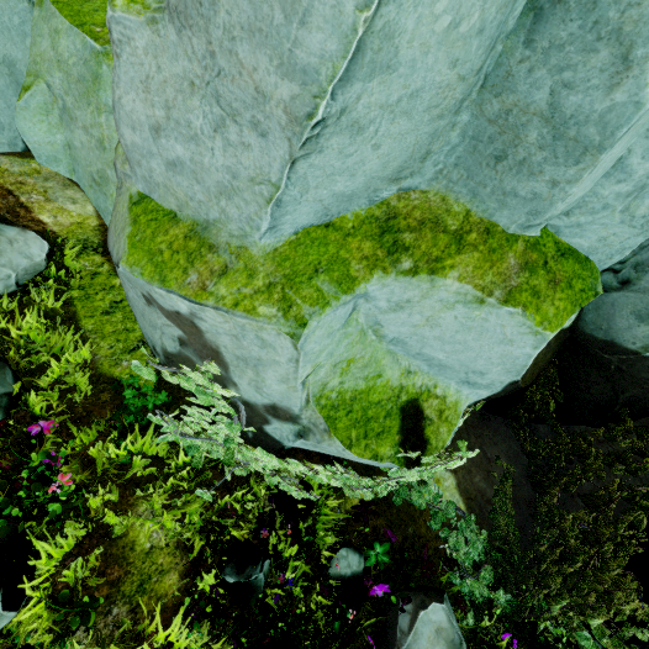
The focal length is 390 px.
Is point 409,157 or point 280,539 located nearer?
point 409,157

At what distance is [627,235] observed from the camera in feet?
11.1

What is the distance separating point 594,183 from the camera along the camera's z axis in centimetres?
301

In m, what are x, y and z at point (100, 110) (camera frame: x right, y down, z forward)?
(-2.81, -2.70, 4.84)

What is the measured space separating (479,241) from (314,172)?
4.99ft

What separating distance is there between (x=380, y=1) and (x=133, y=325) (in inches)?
172

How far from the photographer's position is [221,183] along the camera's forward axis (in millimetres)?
3110

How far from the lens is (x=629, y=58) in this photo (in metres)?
2.17

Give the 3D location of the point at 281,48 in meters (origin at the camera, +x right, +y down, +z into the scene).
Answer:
(-0.24, -1.53, 2.10)

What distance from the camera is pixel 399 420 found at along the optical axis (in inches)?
161

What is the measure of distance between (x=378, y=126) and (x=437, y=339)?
6.35 ft

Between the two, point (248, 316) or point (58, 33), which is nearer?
point (248, 316)

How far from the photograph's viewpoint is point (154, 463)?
13.9ft

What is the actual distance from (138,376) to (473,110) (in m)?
4.20

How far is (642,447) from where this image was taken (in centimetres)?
431

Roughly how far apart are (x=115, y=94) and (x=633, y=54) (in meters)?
3.74

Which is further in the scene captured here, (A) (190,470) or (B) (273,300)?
(A) (190,470)

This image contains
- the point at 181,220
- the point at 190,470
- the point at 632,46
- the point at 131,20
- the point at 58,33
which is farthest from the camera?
the point at 58,33

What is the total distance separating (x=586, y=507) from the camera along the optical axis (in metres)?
4.87

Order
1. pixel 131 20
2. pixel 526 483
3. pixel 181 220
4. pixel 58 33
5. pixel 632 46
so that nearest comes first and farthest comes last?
pixel 632 46 → pixel 131 20 → pixel 181 220 → pixel 58 33 → pixel 526 483

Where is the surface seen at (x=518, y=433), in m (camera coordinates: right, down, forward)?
(2.98, 1.65, 6.12)

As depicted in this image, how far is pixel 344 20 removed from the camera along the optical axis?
1.86 metres

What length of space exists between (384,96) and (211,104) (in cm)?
124
